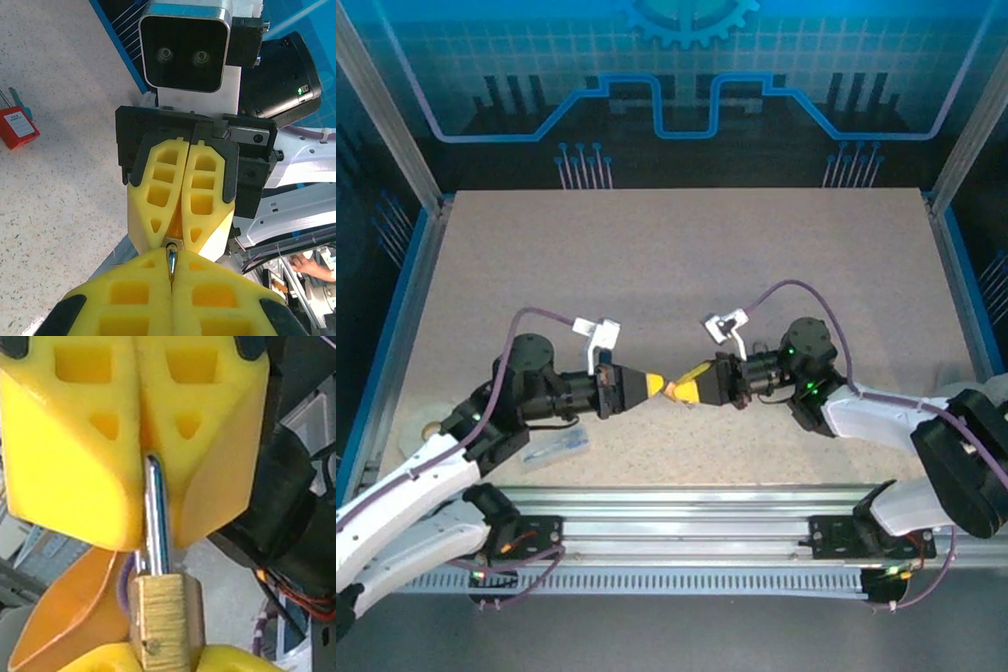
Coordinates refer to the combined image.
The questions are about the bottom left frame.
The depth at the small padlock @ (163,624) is 85 millimeters.
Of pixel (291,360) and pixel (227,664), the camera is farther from pixel (291,360).
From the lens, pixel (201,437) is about 101 millimeters away.
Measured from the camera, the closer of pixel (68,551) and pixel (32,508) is pixel (32,508).
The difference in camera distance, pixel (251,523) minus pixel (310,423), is -293 millimeters.
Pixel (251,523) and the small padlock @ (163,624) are 313 millimeters apart.
